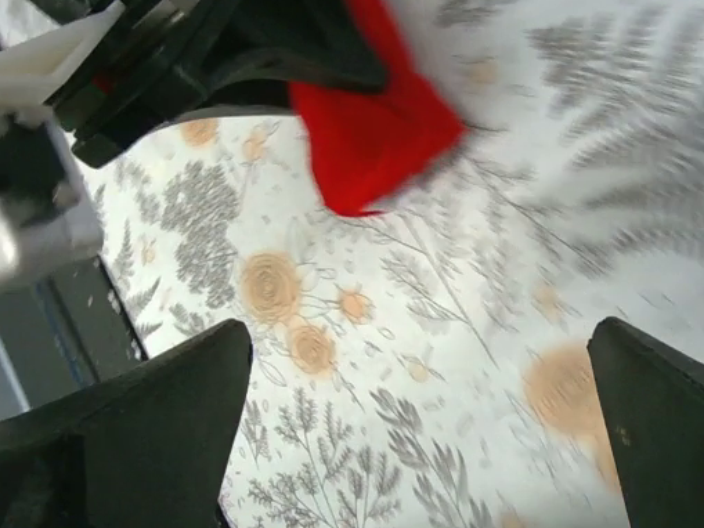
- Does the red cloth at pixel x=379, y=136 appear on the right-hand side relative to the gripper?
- no
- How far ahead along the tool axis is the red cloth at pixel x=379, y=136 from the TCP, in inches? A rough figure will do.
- 5 inches
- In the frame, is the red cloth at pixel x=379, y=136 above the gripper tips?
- yes
